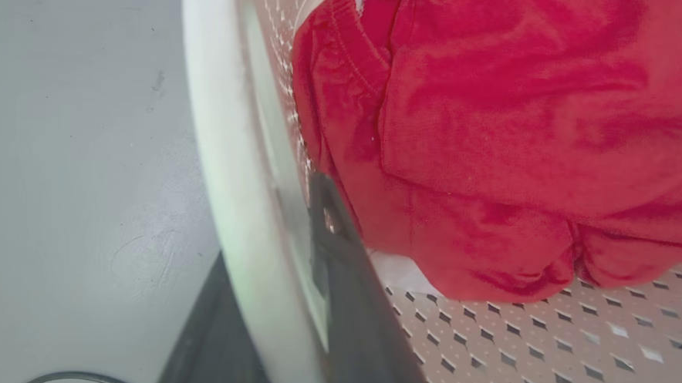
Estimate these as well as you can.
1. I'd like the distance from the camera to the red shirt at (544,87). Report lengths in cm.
Around 20.7 cm.
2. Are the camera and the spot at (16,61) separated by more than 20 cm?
Yes.
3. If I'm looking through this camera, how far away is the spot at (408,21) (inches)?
Around 8.7 in.
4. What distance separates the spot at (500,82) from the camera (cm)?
Around 20.8 cm.
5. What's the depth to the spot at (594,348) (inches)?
Around 8.3 in.
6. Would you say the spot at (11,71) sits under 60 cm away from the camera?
Yes.
